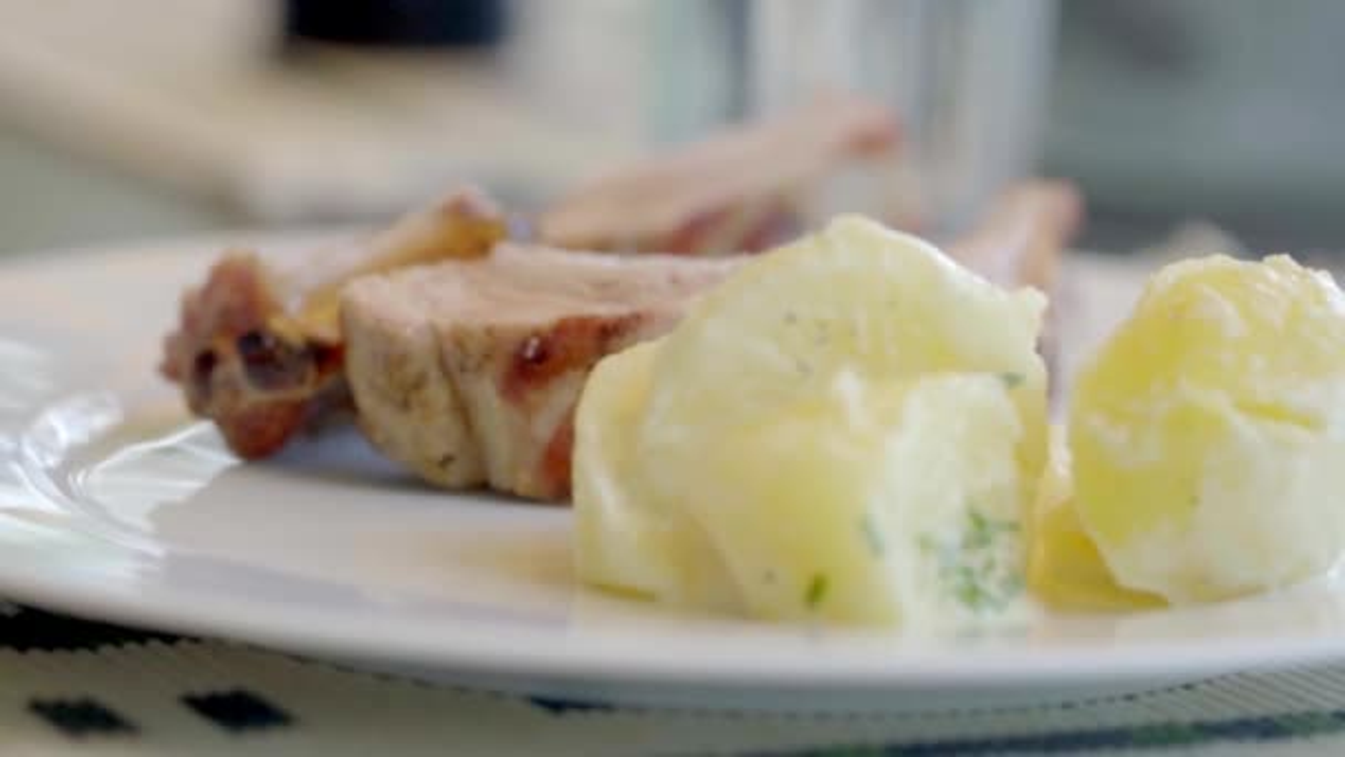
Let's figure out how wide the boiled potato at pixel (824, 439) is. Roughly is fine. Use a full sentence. Measured across, the boiled potato at pixel (824, 439) comes to 62 mm.
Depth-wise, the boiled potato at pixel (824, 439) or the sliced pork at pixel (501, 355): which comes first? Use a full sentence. Checking the boiled potato at pixel (824, 439) against the sliced pork at pixel (501, 355), the one with less depth is the boiled potato.
